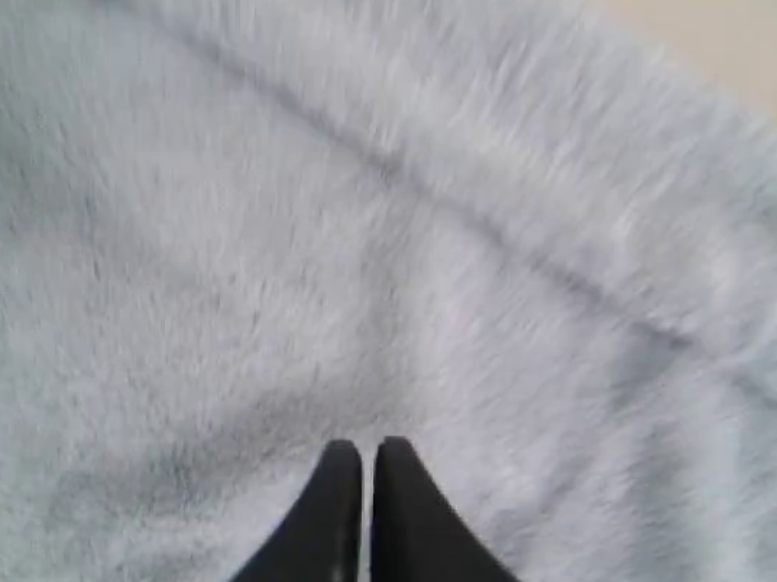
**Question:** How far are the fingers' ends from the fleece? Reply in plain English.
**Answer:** The gap from the gripper tips to the fleece is around 0.081 metres.

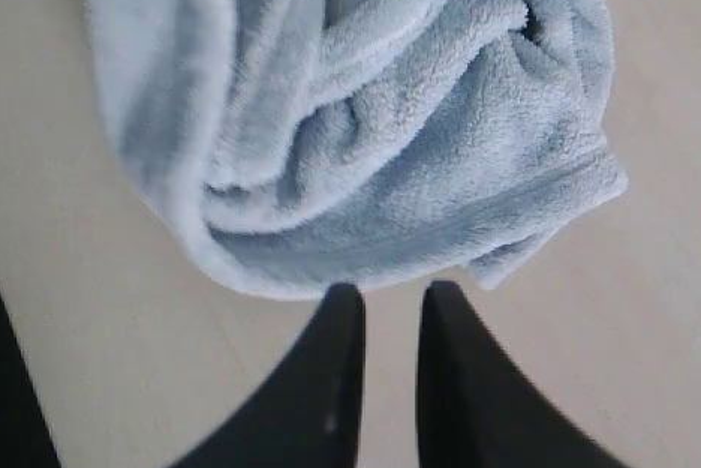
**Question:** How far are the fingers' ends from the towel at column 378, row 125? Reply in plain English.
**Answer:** The gap from the gripper tips to the towel is around 0.183 metres.

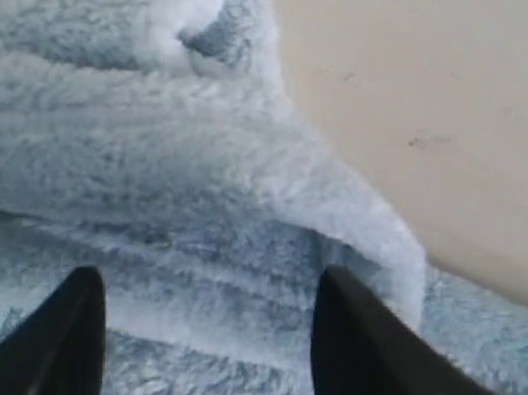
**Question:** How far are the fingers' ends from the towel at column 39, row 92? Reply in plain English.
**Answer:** The gap from the gripper tips to the towel is around 0.057 metres.

